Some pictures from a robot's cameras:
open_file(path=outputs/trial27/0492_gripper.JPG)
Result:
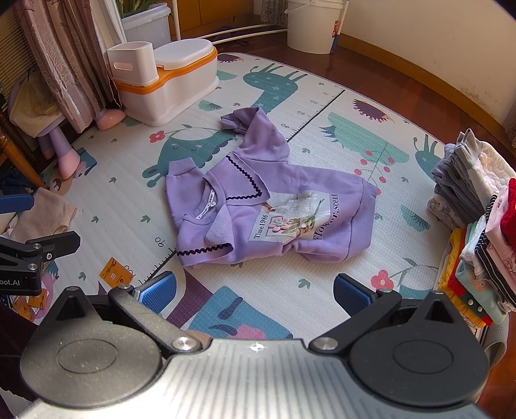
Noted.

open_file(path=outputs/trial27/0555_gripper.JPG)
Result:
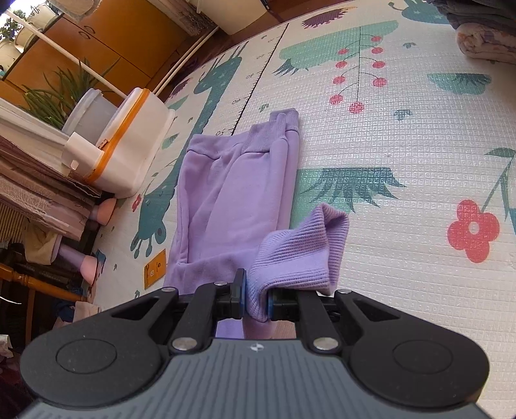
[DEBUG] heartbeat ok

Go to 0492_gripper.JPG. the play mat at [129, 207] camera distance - 572 millimetres.
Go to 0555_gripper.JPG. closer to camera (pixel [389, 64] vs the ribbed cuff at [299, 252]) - The ribbed cuff at [299, 252].
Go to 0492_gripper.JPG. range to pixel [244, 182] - 594 millimetres.
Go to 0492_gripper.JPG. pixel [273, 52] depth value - 1108 millimetres.
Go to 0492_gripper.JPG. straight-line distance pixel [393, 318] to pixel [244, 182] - 540 millimetres.
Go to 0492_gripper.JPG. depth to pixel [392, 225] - 539 millimetres.
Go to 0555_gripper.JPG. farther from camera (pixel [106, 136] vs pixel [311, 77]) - Pixel [106, 136].
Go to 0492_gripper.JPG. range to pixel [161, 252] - 508 millimetres.
